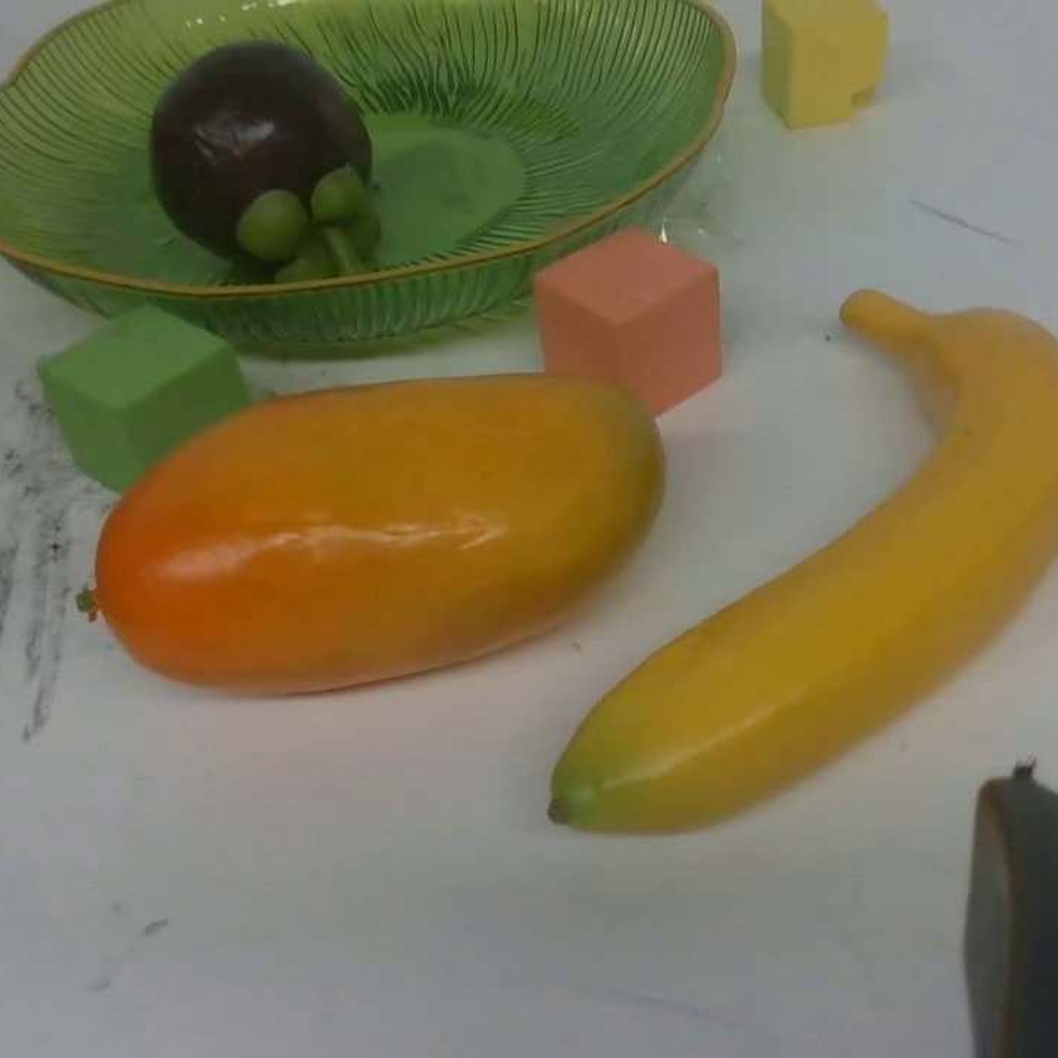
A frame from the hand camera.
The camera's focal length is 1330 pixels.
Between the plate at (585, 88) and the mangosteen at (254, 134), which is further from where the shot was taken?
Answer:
The plate.
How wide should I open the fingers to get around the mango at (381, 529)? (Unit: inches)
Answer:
2.5 in.
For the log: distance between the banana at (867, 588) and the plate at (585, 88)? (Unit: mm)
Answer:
283 mm.
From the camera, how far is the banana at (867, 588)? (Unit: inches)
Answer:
10.3 in.
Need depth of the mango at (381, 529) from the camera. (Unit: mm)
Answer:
260 mm.
